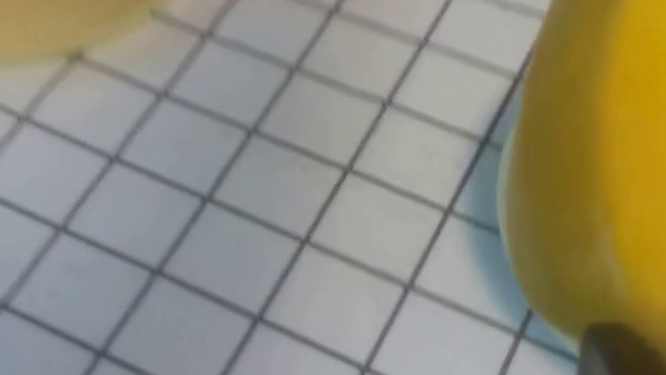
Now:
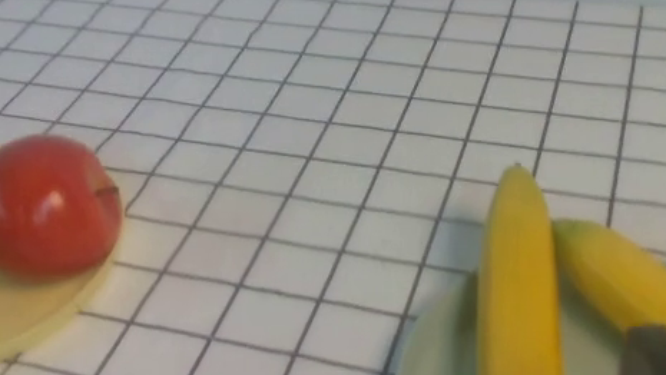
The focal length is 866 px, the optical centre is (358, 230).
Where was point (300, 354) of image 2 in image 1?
[392, 103]
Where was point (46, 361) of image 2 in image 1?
[113, 65]
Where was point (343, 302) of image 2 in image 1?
[449, 49]
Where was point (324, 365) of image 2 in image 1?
[418, 121]
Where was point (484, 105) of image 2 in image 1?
out of view
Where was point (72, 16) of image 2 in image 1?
out of view
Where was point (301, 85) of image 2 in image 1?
out of view
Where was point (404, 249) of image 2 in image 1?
out of view
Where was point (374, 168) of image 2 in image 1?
out of view
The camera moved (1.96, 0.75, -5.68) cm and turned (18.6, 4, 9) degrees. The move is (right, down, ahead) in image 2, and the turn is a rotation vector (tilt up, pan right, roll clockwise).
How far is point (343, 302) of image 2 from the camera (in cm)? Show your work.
In image 1: (449, 49)
Lens distortion: small
With the camera's turn undone = (449, 49) rotated by (-18.6, -4, -9) degrees = (380, 325)
Disparity in x = 380 - 343 = 37 px
Pixels from centre = 380 - 358 = 22 px
Depth = (focal length * move right - pixels from centre * move ahead) / disparity = (866 * 1.96 - 22 * (-5.68)) / 37 = (1697.36 - (-124.96)) / 37 = 1822.32 / 37 = 49.3 cm
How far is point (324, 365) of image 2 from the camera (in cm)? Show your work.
In image 1: (418, 121)
Lens distortion: small
With the camera's turn undone = (418, 121) rotated by (-18.6, -4, -9) degrees = (362, 401)
Disparity in x = 362 - 324 = 38 px
Pixels from centre = 362 - 358 = 4 px
Depth = (focal length * move right - pixels from centre * move ahead) / disparity = (866 * 1.96 - 4 * (-5.68)) / 38 = (1697.36 - (-22.72)) / 38 = 1720.08 / 38 = 45.3 cm
